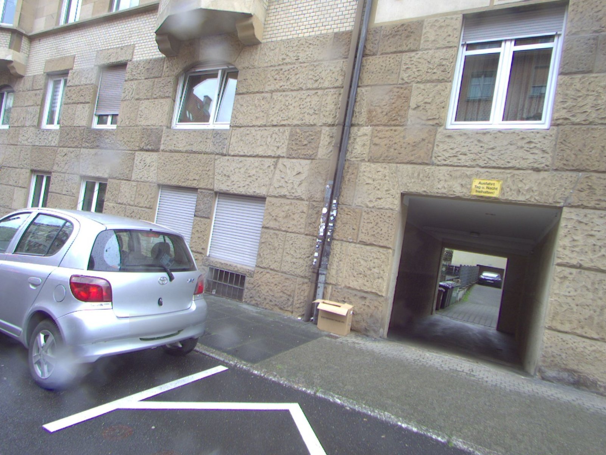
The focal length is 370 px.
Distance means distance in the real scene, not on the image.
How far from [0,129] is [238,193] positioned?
12.1 metres

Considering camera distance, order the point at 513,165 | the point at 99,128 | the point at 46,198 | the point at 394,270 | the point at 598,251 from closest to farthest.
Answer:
the point at 598,251 → the point at 513,165 → the point at 394,270 → the point at 99,128 → the point at 46,198

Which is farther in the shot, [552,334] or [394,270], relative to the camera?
[394,270]

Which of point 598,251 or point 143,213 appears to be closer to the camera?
point 598,251

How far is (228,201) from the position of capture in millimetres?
8126

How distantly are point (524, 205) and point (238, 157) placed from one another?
5.32 meters

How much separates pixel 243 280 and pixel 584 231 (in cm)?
577

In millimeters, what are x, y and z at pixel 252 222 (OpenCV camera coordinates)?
(-1050, -97, 7750)

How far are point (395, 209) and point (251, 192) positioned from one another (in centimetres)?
297

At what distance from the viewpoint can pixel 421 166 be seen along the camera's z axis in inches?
244

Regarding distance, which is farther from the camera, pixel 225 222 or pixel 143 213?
pixel 143 213

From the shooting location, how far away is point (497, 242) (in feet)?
40.2

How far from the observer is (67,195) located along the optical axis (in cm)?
1092

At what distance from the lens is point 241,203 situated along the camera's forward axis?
26.1ft

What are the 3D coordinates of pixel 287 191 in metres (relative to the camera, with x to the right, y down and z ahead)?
(-0.30, -0.67, 7.28)

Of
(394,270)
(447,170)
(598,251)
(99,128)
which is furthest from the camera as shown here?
(99,128)

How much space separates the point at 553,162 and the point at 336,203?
3.19 m

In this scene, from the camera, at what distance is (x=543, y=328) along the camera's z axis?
18.0ft

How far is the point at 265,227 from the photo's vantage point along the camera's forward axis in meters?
7.47

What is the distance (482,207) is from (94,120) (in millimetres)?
10628

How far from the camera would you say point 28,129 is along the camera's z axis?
12418mm

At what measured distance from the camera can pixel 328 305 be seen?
6524mm

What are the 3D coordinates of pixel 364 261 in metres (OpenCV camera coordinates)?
(1.05, 0.55, 6.44)
